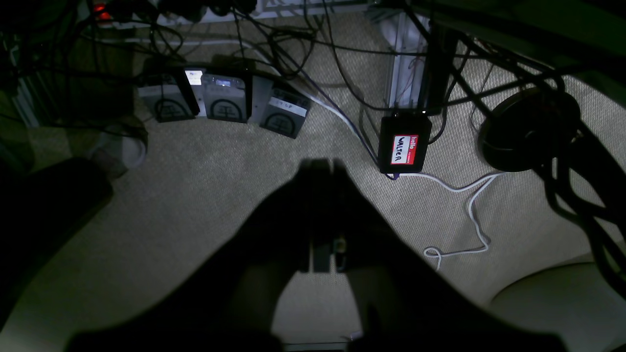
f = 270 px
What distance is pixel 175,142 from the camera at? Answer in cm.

60.8 centimeters

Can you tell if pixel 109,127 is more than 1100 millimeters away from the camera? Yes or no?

no

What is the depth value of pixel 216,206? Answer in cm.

71.9 centimeters

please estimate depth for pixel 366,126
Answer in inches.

22.6 inches

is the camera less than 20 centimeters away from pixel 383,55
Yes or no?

no

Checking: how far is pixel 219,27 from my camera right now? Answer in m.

0.472 meters

